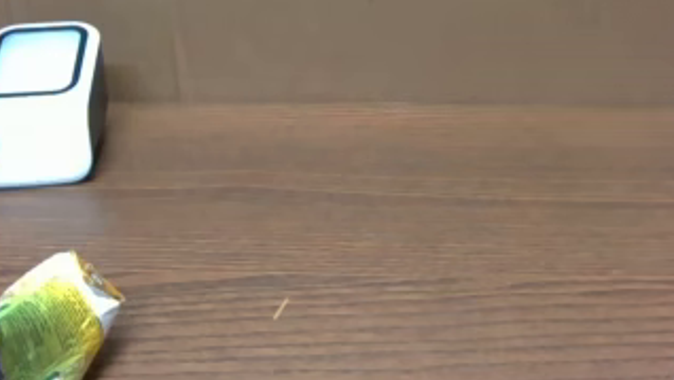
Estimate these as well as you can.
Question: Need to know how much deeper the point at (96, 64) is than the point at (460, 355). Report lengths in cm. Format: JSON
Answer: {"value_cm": 16.7}

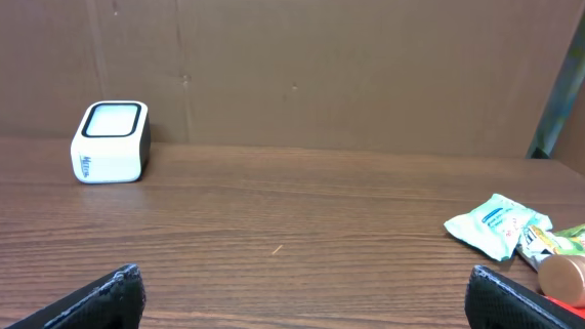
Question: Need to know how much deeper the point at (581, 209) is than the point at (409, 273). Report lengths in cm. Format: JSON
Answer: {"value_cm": 13.5}

